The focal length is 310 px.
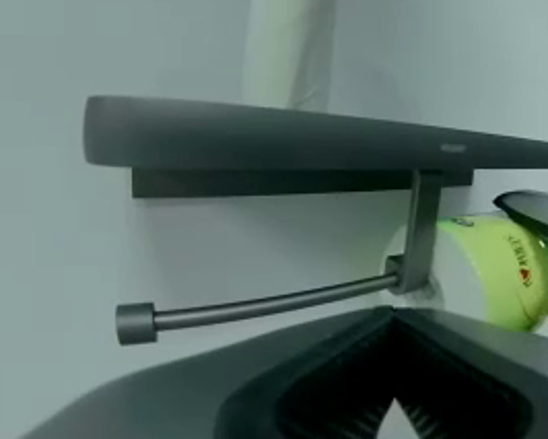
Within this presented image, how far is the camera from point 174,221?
194 mm

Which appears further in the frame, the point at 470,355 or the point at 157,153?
the point at 157,153

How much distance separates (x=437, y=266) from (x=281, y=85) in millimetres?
123

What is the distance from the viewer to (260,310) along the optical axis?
14.1 centimetres

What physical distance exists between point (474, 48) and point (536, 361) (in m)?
0.275

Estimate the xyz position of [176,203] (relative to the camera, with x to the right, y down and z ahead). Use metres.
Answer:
(-0.057, -0.009, 0.191)

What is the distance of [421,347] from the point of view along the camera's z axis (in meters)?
0.085

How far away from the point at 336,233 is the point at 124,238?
13.5cm

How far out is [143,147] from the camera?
0.090 meters

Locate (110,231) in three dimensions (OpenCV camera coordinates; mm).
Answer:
(-94, 9, 186)

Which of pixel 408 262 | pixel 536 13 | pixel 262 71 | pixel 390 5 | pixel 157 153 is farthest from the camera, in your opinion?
pixel 536 13

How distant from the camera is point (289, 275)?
0.726 ft

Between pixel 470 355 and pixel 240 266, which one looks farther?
pixel 240 266

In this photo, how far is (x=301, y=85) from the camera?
0.118 meters

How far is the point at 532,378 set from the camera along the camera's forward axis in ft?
0.161

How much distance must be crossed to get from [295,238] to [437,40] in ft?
0.641

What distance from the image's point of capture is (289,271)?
0.220 m

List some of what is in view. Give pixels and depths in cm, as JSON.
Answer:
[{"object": "holder bar", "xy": [275, 304], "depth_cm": 14.2}]
